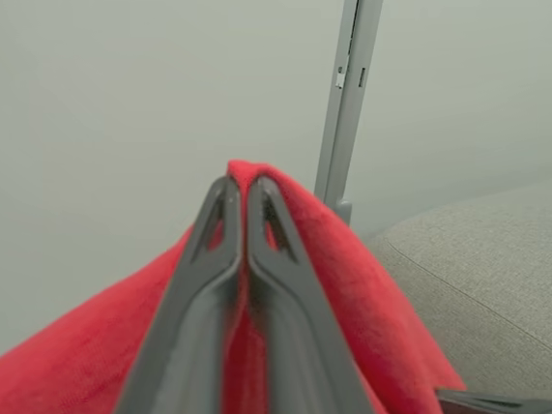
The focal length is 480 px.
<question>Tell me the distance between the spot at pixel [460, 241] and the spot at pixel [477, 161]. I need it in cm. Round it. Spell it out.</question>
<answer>sixty-two centimetres</answer>
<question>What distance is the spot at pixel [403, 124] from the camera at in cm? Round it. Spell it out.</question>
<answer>ninety-five centimetres</answer>
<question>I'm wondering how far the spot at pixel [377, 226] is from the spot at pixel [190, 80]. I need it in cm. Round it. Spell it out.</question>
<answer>fifty-six centimetres</answer>
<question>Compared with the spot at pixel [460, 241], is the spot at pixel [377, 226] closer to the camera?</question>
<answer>no</answer>
